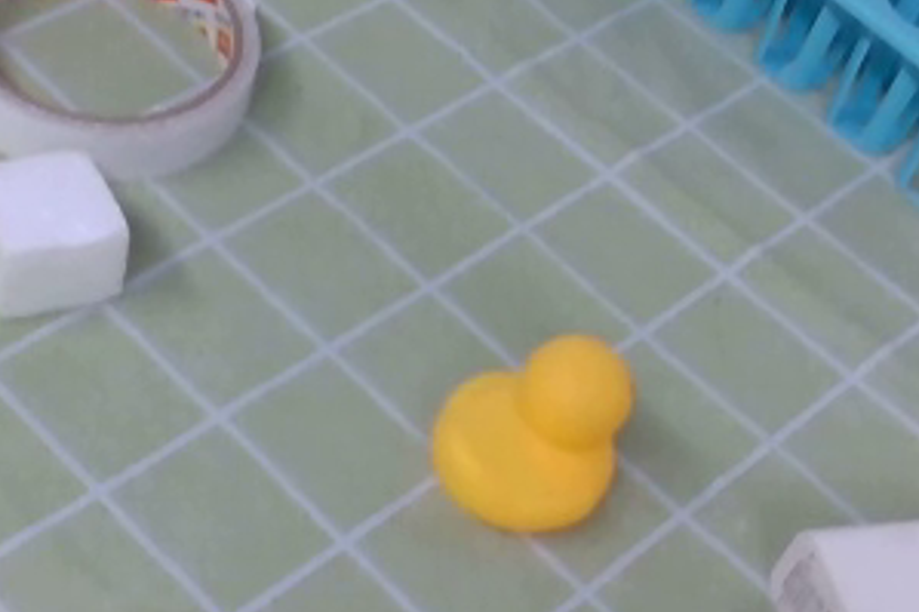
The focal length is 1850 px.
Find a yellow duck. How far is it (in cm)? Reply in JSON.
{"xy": [527, 435], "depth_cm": 46.4}
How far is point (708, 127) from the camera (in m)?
0.591
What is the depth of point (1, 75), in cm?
54.2
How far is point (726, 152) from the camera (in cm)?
58.5
